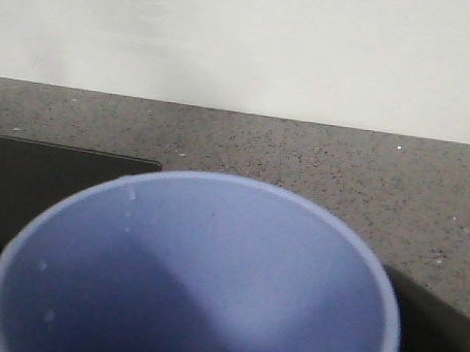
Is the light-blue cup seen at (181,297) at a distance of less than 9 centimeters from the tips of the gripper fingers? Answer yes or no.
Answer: yes
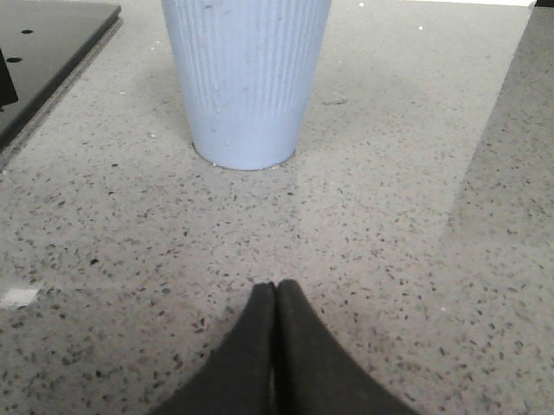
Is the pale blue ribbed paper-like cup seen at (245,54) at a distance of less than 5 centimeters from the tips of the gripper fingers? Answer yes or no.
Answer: no
